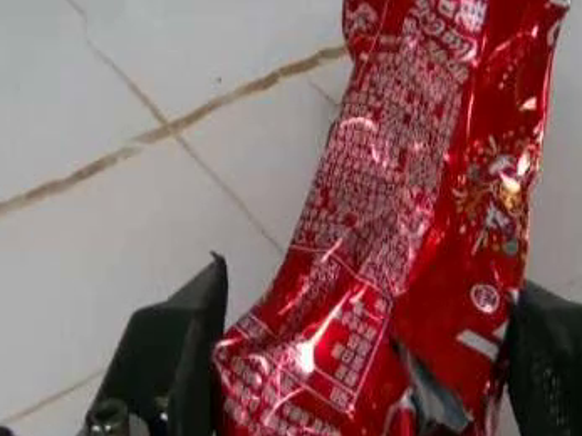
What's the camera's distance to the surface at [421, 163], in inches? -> Somewhere near 4.7 in.
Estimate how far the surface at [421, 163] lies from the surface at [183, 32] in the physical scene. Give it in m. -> I'd say 0.113 m.
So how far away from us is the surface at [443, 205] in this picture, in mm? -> Looks like 116 mm.
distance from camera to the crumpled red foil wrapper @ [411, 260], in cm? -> It's 11.2 cm away.
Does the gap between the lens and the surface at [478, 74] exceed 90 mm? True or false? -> True.
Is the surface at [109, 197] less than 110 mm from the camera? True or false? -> False.
